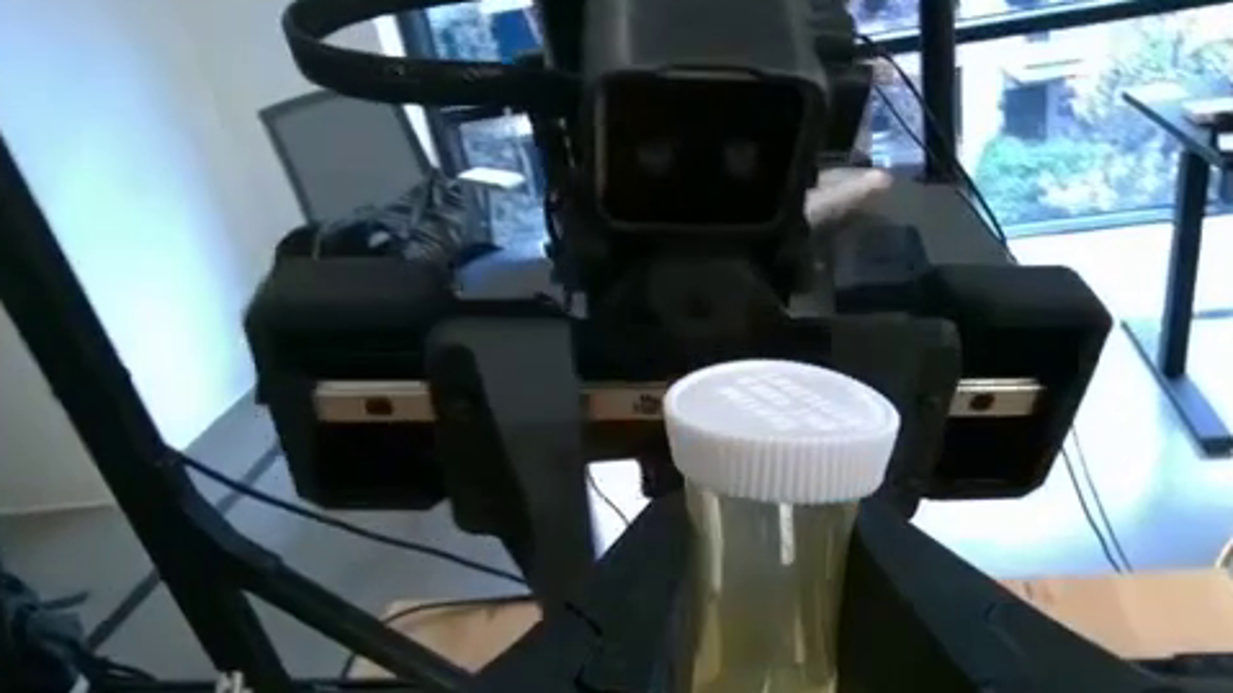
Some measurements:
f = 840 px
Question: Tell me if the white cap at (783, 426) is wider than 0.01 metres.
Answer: yes

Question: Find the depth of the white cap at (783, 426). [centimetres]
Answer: The depth is 9.0 centimetres.

